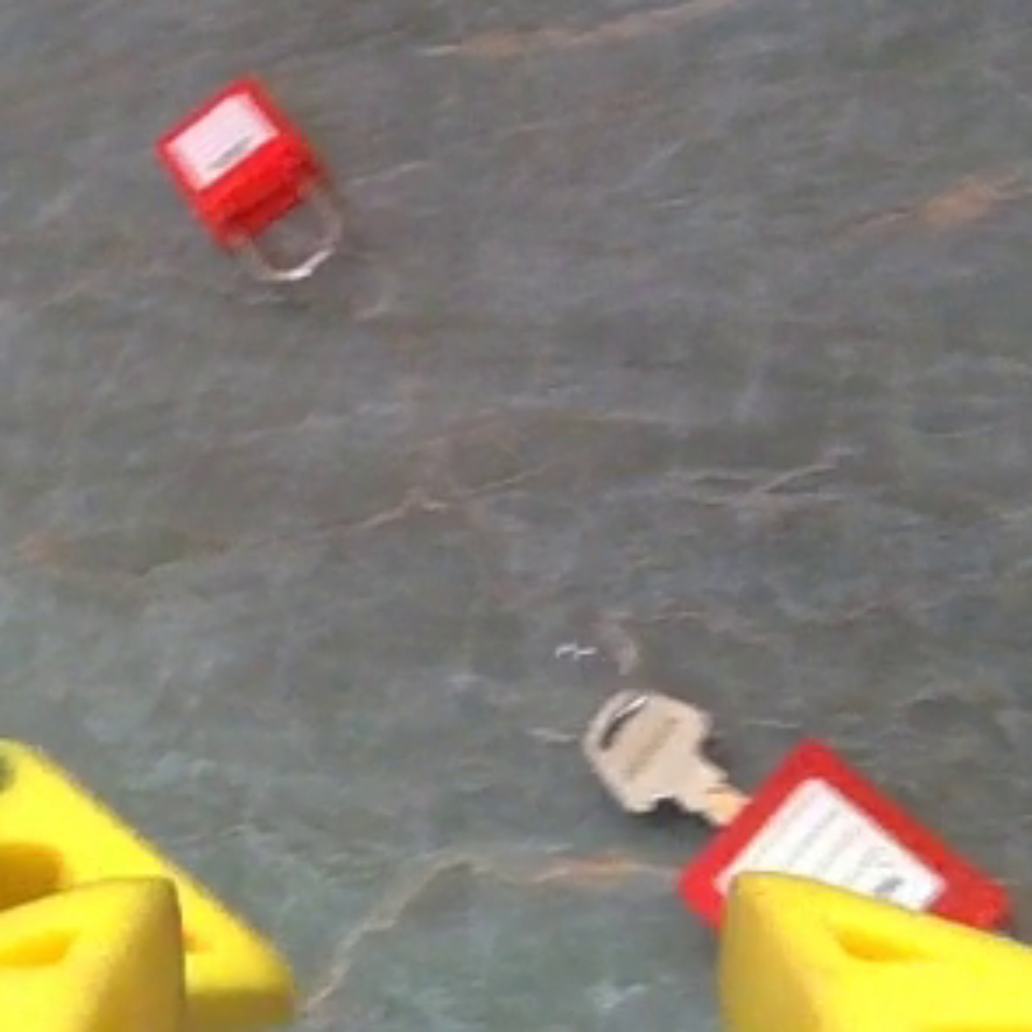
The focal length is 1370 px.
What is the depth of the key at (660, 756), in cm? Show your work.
Actual size: about 3.7 cm
Edges: (607, 704), (726, 822)
Apparent size = sqrt((726 - 607)^2 + (822 - 704)^2) = 168 px
Distance = focal length * actual size / apparent size = 1370 * 3.7 / 168 = 30.2 cm
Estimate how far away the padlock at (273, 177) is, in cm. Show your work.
Actual size: about 3.9 cm
Edges: (208, 226), (310, 151)
Apparent size = sqrt((310 - 208)^2 + (226 - 151)^2) = 127 px
Distance = focal length * actual size / apparent size = 1370 * 3.9 / 127 = 42.1 cm
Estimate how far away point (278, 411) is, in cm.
38.7
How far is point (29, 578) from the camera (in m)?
0.39
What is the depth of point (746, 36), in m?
0.39
